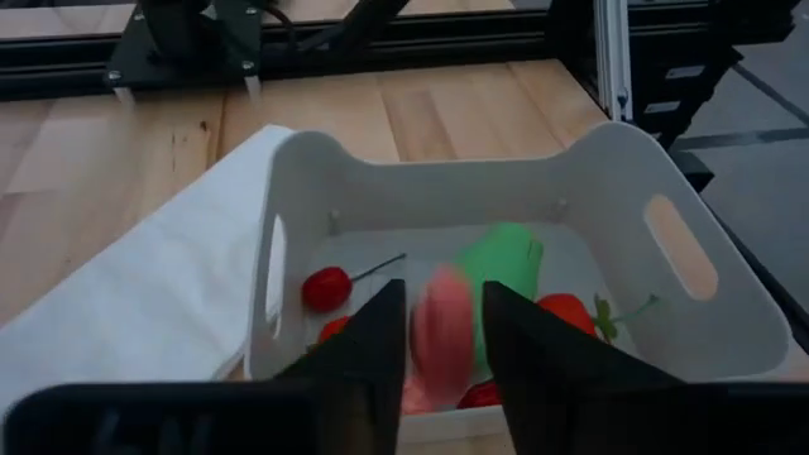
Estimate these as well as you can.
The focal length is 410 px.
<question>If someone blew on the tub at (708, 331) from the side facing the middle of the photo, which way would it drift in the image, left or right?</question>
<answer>right</answer>
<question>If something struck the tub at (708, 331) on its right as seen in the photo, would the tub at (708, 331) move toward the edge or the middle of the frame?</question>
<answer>the middle</answer>
